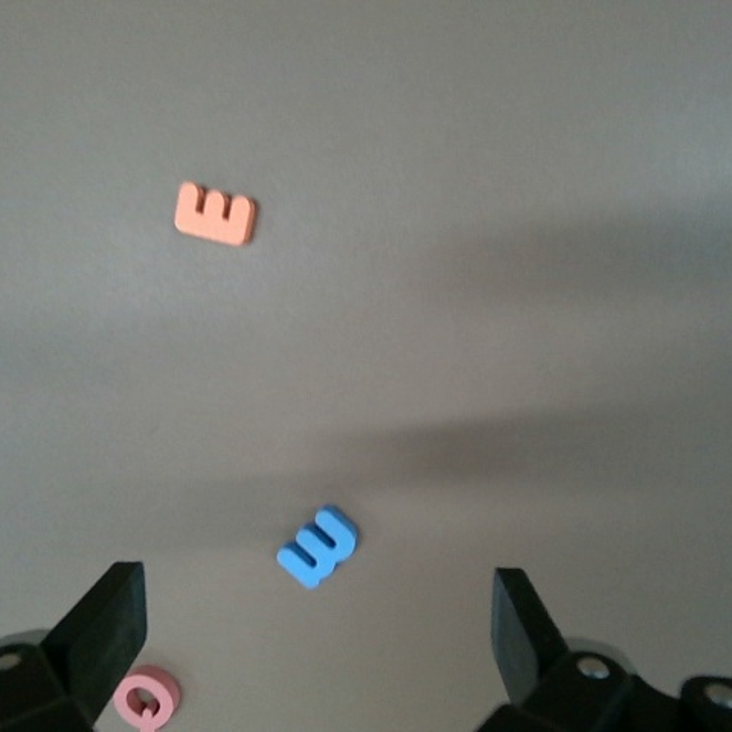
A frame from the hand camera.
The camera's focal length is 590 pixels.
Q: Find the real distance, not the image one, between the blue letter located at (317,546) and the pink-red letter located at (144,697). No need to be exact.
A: roughly 14 cm
